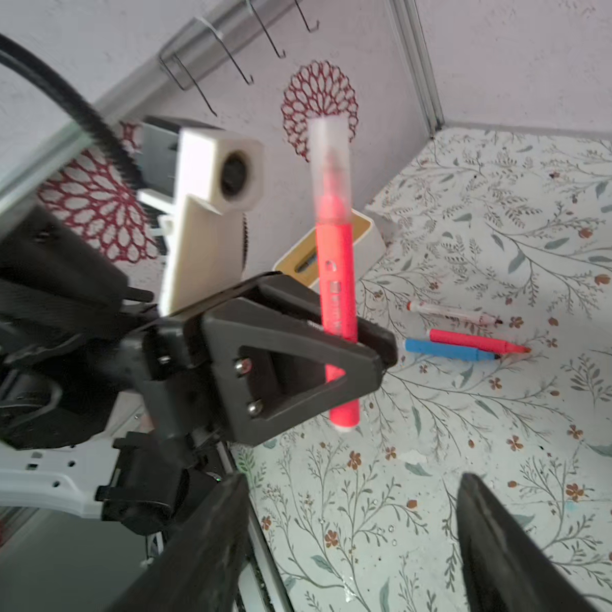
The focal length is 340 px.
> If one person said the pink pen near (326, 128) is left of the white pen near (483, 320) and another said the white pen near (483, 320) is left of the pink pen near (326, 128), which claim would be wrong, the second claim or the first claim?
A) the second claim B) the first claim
A)
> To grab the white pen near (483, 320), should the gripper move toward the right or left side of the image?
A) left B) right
B)
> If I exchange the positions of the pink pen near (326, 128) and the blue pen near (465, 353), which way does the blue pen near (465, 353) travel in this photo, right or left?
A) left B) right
A)
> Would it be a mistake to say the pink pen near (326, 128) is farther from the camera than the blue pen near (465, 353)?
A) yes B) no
A)
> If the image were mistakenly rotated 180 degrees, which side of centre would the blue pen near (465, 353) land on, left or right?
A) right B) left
B)
